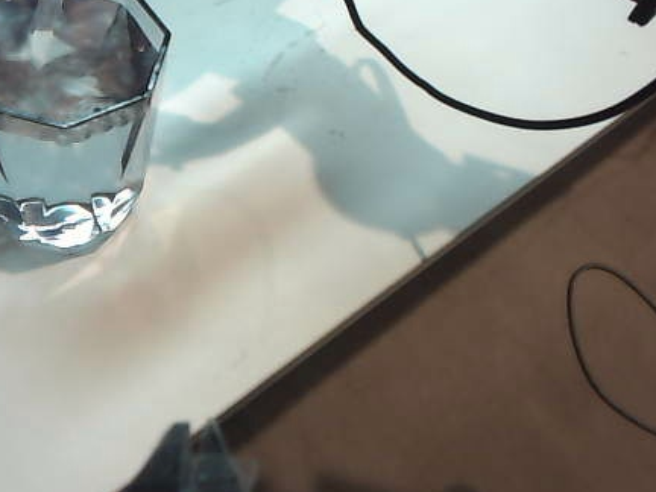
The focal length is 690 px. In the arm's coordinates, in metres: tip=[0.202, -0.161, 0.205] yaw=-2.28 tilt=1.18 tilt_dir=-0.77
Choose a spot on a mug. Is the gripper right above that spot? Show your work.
Mug: pixel (44, 120)
Where the gripper would land: below the image
Error right in the image ≈ -0.053 m
Error up in the image ≈ 0.127 m
Image right, in the arm's axes = (cos(yaw), sin(yaw)) = (cos(-2.28), sin(-2.28)) = (-0.651, -0.759)
Image up, in the arm's axes = (-sin(yaw), cos(yaw)) = (0.759, -0.651)
Move = error right × image right + error up × image up = -0.053 × (-0.651, -0.759) + 0.127 × (0.759, -0.651) = (0.131, -0.042) m
Goal = tip + move = (0.202, -0.161) + (0.131, -0.042) = (0.333, -0.203) m
Distance to move = √(0.131² + (-0.042)²) = 0.138 m
Lined up (within 0.02 m)? 0.138 ≥ 0.02, so no
